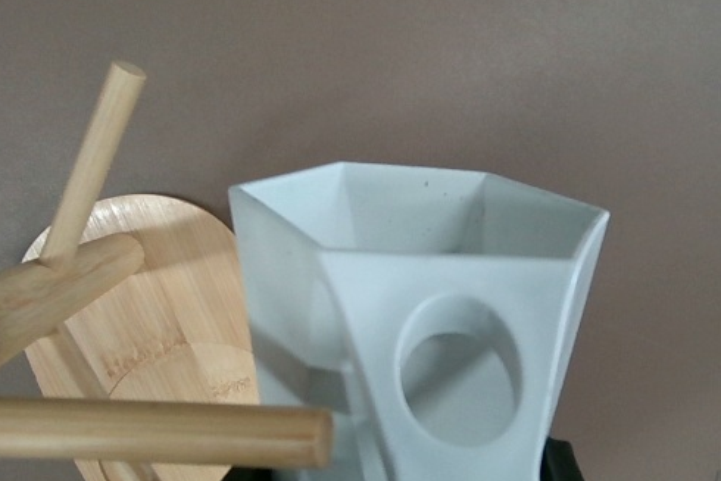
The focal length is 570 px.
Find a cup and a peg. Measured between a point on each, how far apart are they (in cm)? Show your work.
Cup: pixel (425, 396), depth ≈ 13.0 cm
Peg: pixel (146, 431), depth ≈ 8.9 cm
Offset across the image ≈ 4.3 cm
Depth offset = 13.0 − 8.9 = 4.1 cm
Total distance = √(offset across the image² + depth offset²) = √(4.3² + 4.1²) = 5.9 cm
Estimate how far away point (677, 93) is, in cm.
43.5
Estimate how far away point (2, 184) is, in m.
0.308
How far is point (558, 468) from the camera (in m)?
0.137
